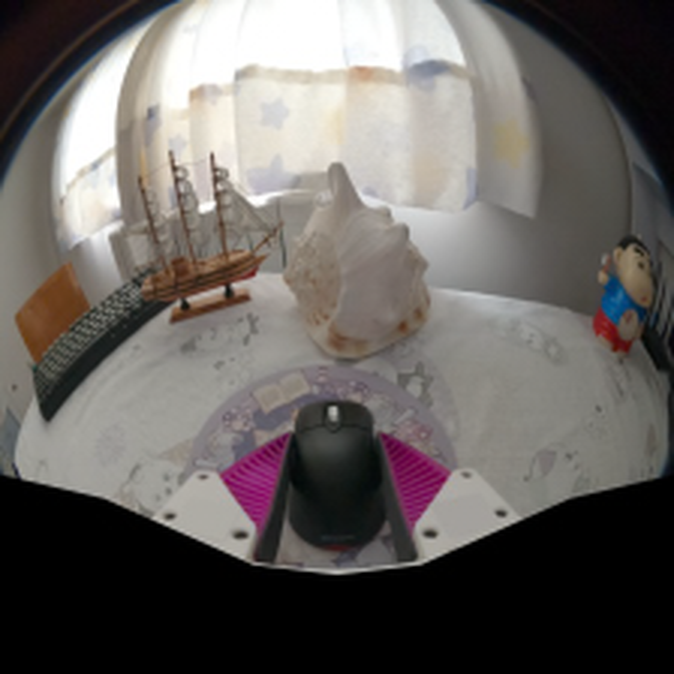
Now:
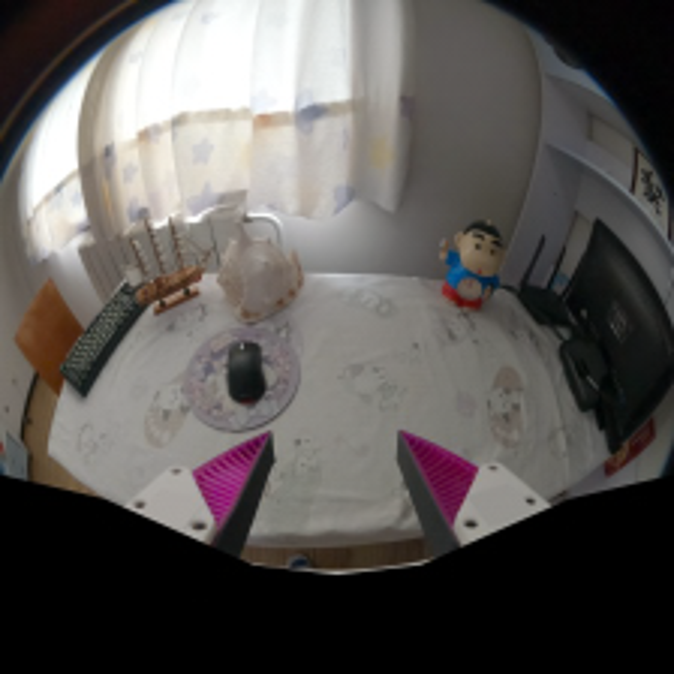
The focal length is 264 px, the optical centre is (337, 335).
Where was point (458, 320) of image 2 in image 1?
[619, 369]
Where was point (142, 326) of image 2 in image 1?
[146, 337]
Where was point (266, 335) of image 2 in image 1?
[380, 388]
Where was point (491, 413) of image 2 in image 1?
out of view
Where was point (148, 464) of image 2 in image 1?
hidden
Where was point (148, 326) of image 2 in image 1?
[155, 338]
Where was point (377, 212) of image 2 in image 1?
[505, 220]
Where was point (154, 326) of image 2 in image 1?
[164, 340]
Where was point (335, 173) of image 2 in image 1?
[467, 148]
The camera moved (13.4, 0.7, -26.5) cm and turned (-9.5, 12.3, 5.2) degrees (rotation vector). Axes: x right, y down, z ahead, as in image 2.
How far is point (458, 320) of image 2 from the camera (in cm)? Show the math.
Same point in image 1: (619, 369)
Lens distortion: too large to triangulate
Depth by eye ≈ 59.0 cm
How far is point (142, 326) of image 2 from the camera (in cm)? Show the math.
Same point in image 1: (146, 337)
Lens distortion: too large to triangulate
Depth by eye ≈ 50.7 cm
